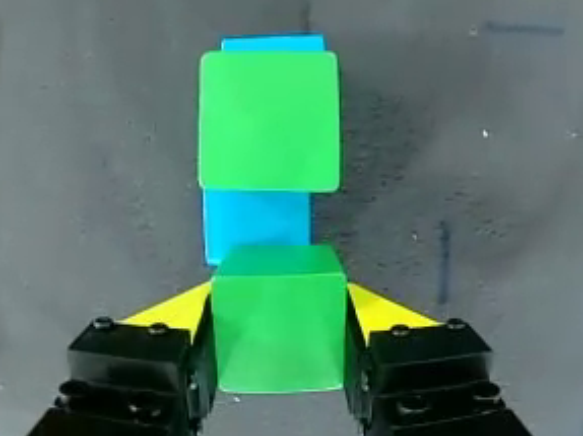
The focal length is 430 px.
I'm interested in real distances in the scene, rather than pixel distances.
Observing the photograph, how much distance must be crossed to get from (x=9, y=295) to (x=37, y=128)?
0.08 metres

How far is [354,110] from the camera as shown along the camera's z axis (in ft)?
0.47

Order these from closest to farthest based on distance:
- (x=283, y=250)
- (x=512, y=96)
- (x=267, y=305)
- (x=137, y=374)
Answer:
(x=137, y=374) → (x=267, y=305) → (x=283, y=250) → (x=512, y=96)

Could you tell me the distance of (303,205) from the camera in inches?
4.63

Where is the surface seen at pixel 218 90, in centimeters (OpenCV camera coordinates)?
(-1.6, -2.7, 8.7)

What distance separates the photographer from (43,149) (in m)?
0.15

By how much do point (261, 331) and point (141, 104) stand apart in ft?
0.32

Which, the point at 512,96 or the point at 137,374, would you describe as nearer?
the point at 137,374

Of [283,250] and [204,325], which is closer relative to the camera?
[204,325]

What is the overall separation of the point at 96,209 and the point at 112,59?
5.8 cm

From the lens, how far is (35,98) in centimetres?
14.9

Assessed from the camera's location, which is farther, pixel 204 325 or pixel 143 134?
pixel 143 134

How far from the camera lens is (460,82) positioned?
0.453ft

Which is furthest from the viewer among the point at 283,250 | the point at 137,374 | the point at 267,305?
the point at 283,250

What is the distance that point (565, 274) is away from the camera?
145 millimetres

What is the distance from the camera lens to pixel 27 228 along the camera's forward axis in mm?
156

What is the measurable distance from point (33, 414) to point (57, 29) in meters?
0.18

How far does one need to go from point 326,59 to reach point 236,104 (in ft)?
0.07

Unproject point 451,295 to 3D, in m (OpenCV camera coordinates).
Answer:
(0.058, 0.030, 0.148)

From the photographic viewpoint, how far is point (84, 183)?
0.498 feet

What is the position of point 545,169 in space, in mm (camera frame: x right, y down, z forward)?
(95, -14, 140)

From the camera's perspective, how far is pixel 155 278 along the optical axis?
0.15 metres

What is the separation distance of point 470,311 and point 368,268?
4.3 cm
